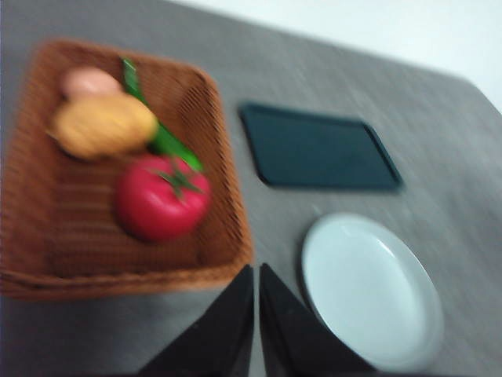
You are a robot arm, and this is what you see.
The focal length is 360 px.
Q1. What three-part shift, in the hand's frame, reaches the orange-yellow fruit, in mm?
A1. Left: 143 mm, up: 8 mm, forward: 232 mm.

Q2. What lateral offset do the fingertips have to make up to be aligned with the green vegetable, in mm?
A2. Left: 107 mm.

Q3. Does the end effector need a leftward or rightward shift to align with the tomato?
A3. Left.

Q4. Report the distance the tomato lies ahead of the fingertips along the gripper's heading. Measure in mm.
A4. 171 mm.

